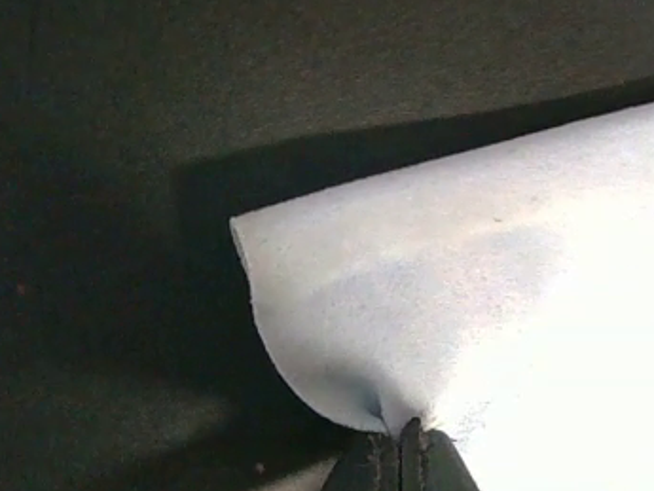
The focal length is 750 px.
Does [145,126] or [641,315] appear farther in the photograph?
[641,315]

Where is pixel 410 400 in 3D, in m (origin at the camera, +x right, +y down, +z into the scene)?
(0.011, 0.021, 0.100)

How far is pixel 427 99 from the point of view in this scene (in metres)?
0.092

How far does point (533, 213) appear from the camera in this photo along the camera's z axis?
97 mm

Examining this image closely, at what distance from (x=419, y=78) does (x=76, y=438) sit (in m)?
0.060

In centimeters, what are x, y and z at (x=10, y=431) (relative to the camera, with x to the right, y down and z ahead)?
(-3.6, 2.1, 8.9)

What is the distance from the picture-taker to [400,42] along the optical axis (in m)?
0.089

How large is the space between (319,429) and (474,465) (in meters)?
0.024

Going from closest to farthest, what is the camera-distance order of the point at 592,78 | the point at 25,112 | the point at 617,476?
the point at 25,112 < the point at 592,78 < the point at 617,476

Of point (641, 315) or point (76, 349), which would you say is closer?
point (76, 349)

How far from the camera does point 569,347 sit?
0.107 metres

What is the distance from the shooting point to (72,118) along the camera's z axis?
0.080 metres

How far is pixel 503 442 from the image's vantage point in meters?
0.109

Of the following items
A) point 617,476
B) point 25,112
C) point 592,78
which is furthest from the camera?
point 617,476

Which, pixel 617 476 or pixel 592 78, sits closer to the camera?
pixel 592 78

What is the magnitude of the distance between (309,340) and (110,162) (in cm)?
3.2

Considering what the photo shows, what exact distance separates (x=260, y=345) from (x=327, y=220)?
0.018 metres

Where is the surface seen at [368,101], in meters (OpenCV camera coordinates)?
(0.005, -0.018, 0.090)

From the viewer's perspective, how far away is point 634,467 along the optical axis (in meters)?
0.121

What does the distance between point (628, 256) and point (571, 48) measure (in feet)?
0.102

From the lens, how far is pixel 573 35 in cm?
9.6

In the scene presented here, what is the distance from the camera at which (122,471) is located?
9.5 centimetres
